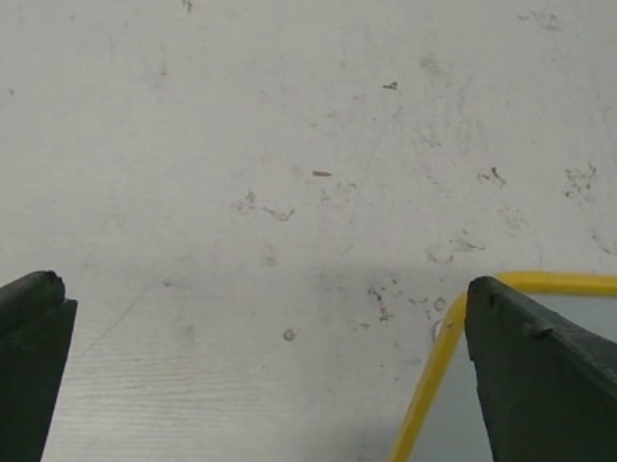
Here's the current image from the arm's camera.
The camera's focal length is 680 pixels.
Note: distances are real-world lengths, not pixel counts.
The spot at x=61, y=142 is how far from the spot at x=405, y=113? 23.2 cm
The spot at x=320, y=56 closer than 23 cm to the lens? No
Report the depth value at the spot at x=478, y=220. 45.8 cm
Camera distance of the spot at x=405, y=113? 47.7 cm
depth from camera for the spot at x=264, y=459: 37.0 cm
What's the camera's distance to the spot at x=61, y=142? 40.9 cm
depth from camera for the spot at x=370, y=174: 45.2 cm
